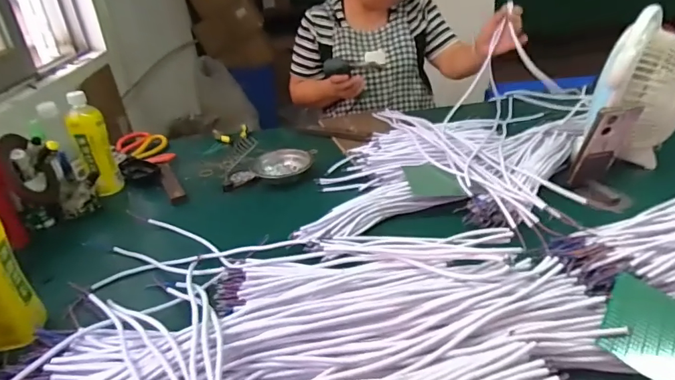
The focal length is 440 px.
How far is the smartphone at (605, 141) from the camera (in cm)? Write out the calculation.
Opposite edges: (623, 106), (577, 187)
Actual size parallel to the image plane ≈ 15.6 cm
Size in pixels = √((623 - 577)² + (187 - 106)²) = 93 px
Distance = focal length · actual size / size in pixels = 440 · 15.6 / 93 = 73.8 cm
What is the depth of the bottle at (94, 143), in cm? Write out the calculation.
Opposite edges: (68, 92), (118, 192)
Actual size parallel to the image plane ≈ 21.5 cm
Size in pixels = √((118 - 68)² + (192 - 92)²) = 112 px
Distance = focal length · actual size / size in pixels = 440 · 21.5 / 112 = 84.5 cm
